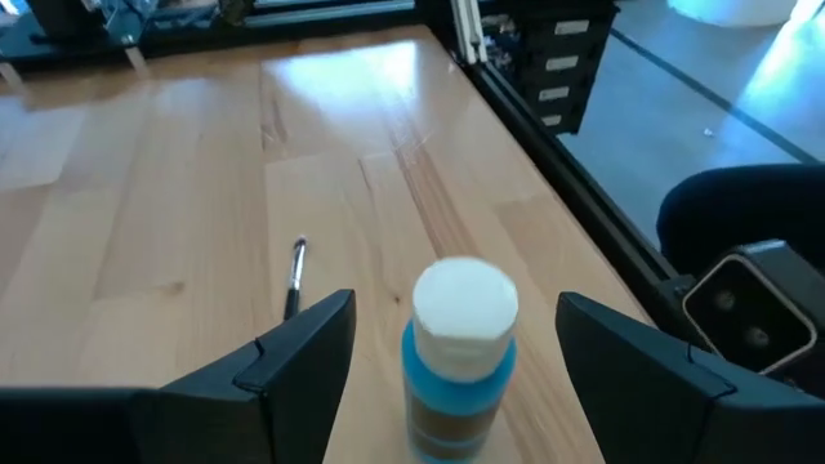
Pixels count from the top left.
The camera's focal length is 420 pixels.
Query: which direction should the robot hand go, and how much, to face the white cap @ 465,299 straight on
In inches, please. Just the number. Positive means right and down.
Result: (0.1, -0.2)
Query: Depth to the white cap @ 465,299, please. In inches, please. Just the number.
Result: 4.1
